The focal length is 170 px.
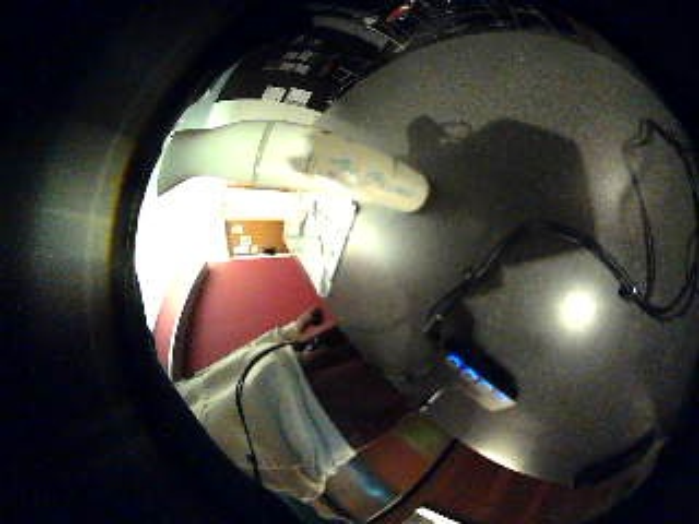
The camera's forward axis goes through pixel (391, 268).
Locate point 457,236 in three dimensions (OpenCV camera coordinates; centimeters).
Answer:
(6.6, -3.1, 15.6)

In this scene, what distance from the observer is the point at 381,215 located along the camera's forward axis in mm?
235

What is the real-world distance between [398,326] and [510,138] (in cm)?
25.9

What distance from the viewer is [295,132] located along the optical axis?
80mm

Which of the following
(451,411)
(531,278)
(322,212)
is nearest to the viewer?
(531,278)

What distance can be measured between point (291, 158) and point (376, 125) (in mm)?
224

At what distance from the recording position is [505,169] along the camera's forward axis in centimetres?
11.2

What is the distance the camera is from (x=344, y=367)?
426 mm

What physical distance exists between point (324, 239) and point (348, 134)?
0.249m

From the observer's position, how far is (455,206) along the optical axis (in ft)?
0.506

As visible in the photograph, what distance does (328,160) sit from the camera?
0.103 metres

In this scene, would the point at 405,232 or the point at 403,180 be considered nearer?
the point at 403,180

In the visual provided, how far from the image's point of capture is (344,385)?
372 mm

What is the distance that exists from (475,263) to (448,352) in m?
0.087

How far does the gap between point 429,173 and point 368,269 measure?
0.169 metres

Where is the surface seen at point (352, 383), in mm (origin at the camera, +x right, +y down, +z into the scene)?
(-106, 319, 389)

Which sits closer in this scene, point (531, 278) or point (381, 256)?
point (531, 278)

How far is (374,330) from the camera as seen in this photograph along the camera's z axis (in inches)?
10.75

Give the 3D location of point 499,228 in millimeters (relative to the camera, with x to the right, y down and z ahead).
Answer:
(94, -35, 126)

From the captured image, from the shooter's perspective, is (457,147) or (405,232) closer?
(457,147)

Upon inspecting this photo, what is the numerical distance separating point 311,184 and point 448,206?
131 mm

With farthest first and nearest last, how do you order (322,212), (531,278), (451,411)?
(322,212)
(451,411)
(531,278)

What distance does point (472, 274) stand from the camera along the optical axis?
0.448 feet
